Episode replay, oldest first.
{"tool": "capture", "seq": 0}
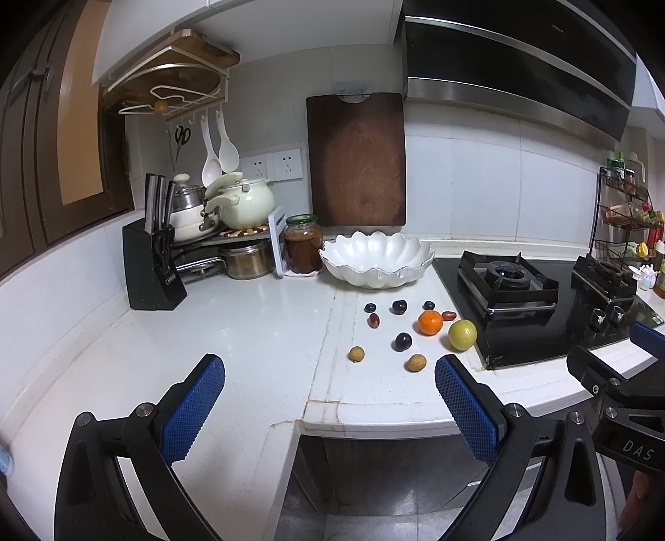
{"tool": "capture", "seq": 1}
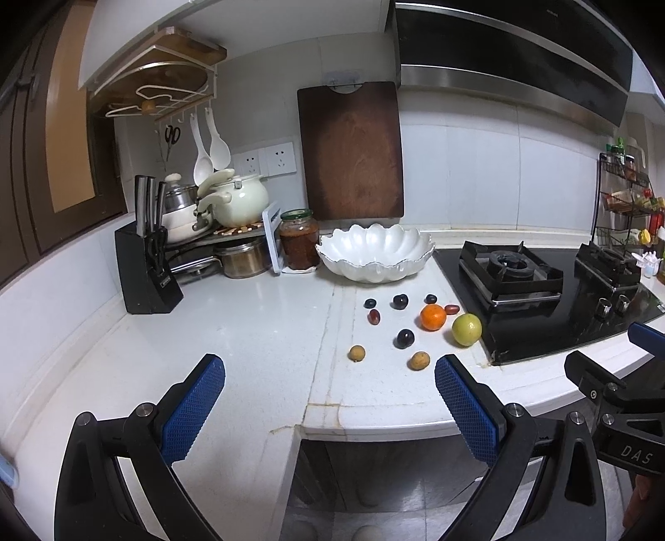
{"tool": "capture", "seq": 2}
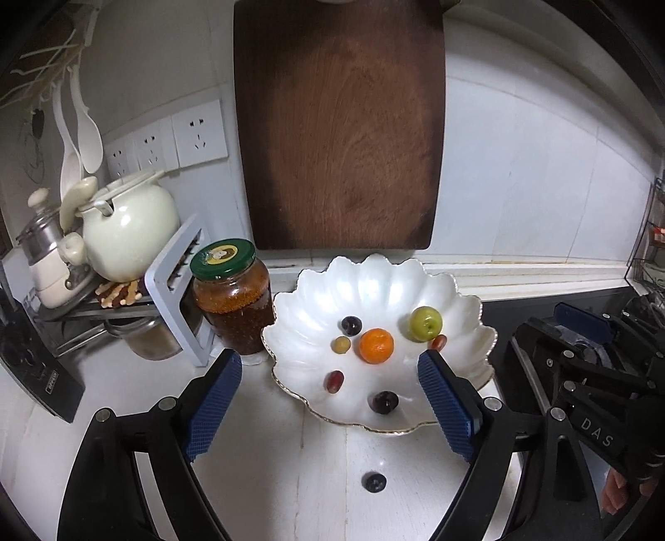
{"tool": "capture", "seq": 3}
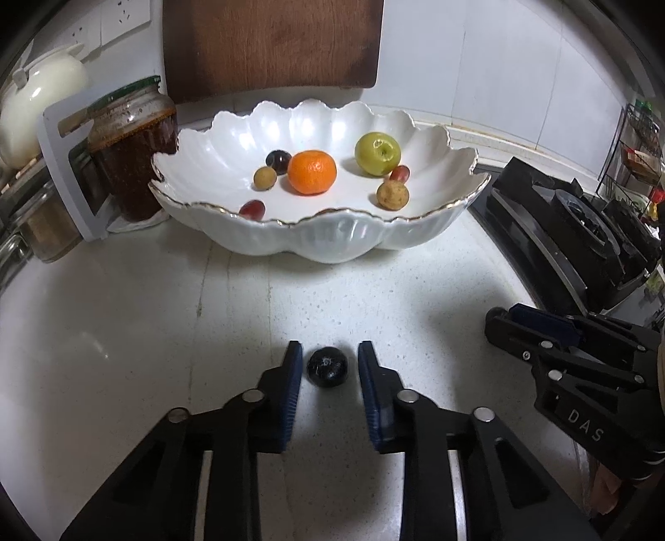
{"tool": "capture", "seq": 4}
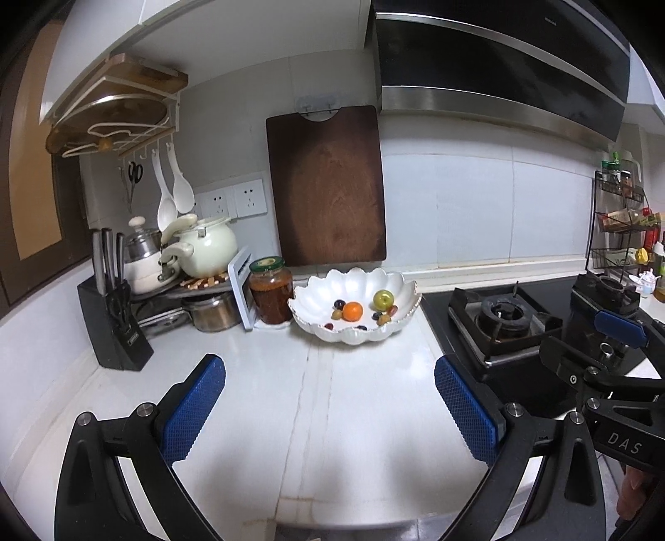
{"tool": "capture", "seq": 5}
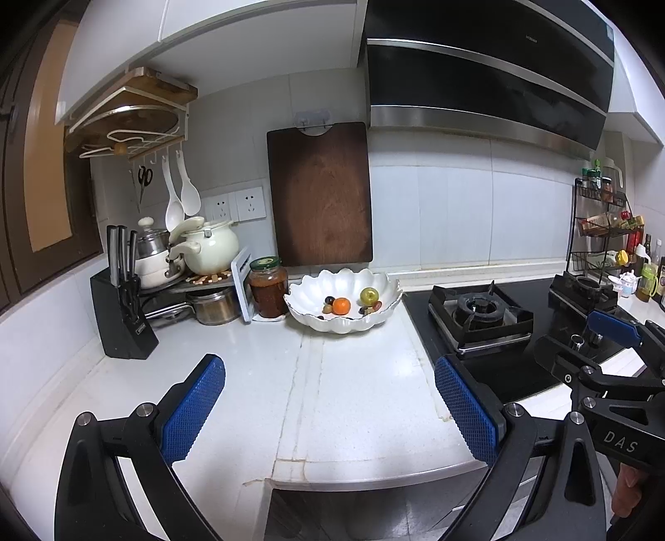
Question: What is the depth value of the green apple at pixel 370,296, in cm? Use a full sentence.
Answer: The depth of the green apple at pixel 370,296 is 63.1 cm.

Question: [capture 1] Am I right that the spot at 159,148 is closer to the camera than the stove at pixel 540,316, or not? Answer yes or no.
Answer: no

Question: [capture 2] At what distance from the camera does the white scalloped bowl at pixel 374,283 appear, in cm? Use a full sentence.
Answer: The scene depth at the white scalloped bowl at pixel 374,283 is 40.7 cm.

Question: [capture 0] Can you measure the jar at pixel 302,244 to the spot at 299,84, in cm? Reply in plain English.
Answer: Straight-line distance, the jar at pixel 302,244 to the spot at 299,84: 48.4 cm.

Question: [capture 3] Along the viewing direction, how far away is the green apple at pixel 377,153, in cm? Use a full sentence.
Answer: The estimated depth of the green apple at pixel 377,153 from the camera is 22.4 cm.

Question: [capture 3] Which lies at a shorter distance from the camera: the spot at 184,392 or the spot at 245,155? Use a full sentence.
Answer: Depth-wise, of the spot at 184,392 and the spot at 245,155, the nearer is the spot at 184,392.

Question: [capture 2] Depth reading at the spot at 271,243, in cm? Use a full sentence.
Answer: The distance between the lens and the spot at 271,243 is 37.4 cm.

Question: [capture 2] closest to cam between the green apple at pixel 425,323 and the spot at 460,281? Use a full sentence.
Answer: In the depth comparison of the green apple at pixel 425,323 and the spot at 460,281, the closer one is the green apple at pixel 425,323.

